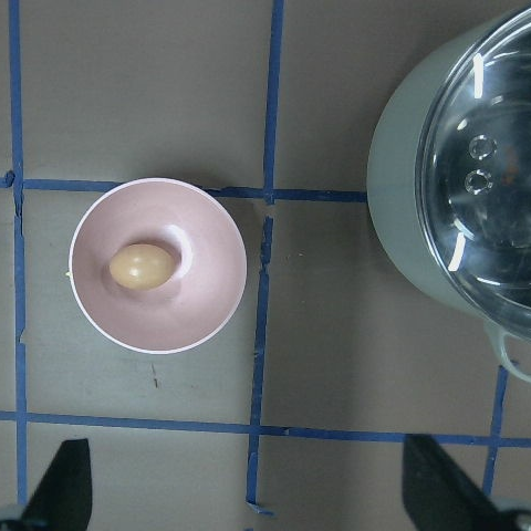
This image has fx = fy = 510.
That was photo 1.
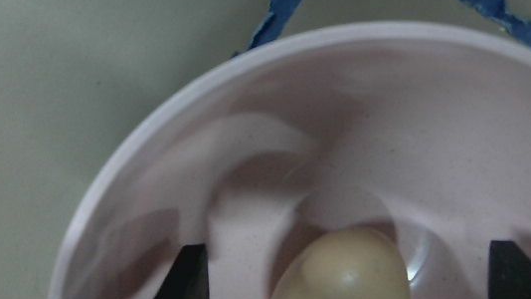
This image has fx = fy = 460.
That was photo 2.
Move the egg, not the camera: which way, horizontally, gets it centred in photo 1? right
